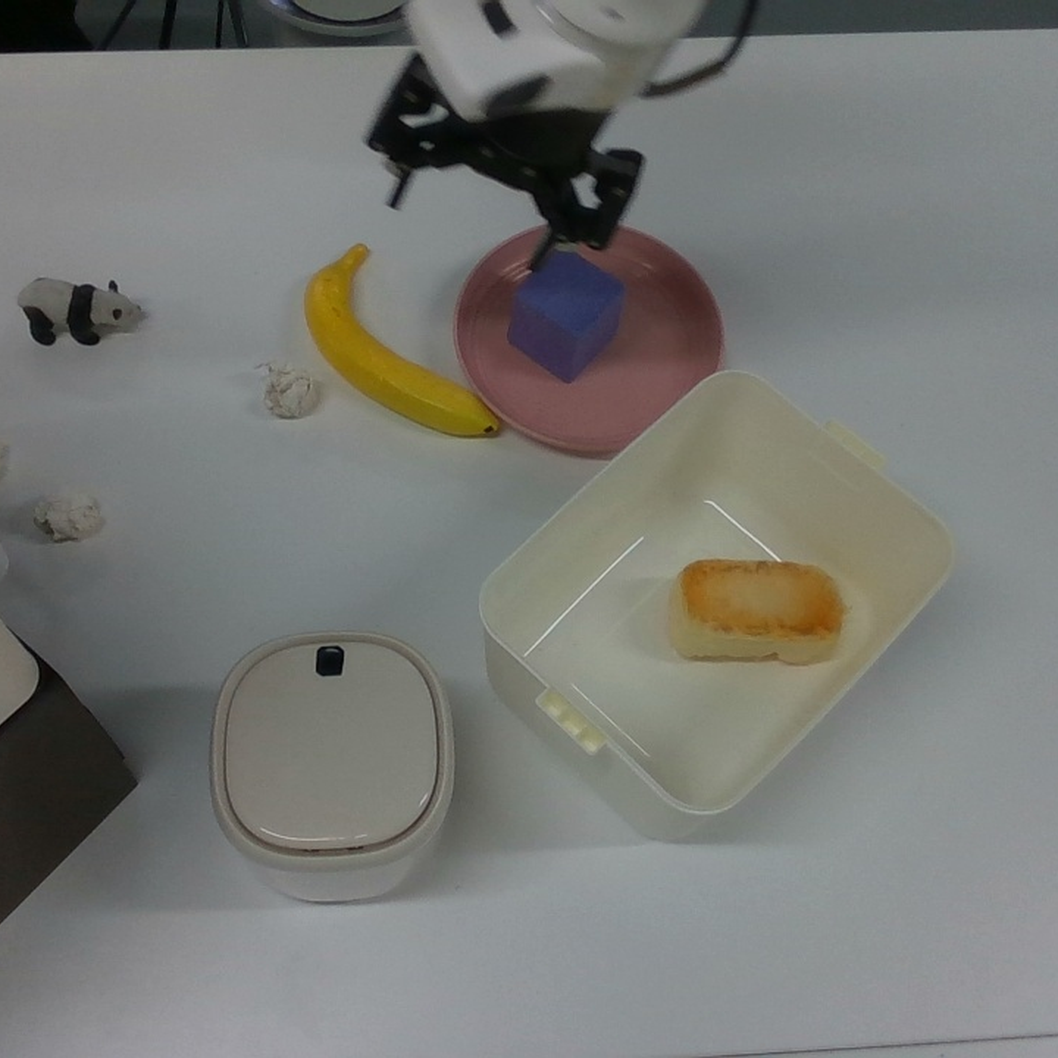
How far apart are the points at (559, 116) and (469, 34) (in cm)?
7.6
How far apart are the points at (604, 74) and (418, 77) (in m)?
0.125
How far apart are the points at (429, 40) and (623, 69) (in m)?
0.091
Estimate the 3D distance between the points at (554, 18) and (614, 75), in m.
0.042
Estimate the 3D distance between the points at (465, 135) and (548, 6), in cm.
13.2
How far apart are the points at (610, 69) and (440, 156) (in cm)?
14.2
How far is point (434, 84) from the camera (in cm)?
69.4
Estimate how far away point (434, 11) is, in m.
0.587
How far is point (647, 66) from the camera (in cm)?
61.3
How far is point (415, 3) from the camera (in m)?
0.592
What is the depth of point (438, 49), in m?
0.585
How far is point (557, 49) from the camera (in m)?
0.585
